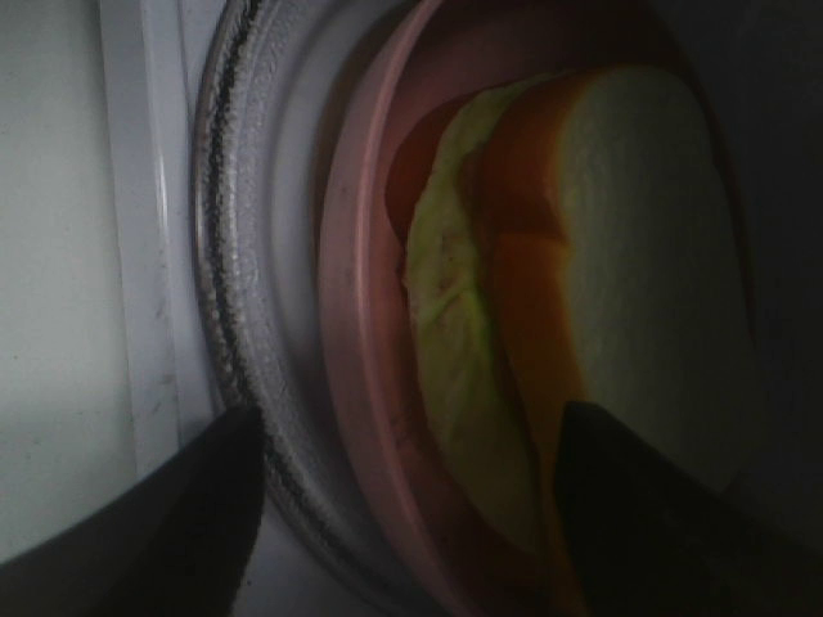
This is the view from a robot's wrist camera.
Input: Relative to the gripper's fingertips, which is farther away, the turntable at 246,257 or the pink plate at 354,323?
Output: The turntable.
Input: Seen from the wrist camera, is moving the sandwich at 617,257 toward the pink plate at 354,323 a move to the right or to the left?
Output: Left.
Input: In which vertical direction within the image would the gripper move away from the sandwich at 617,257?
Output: Down.
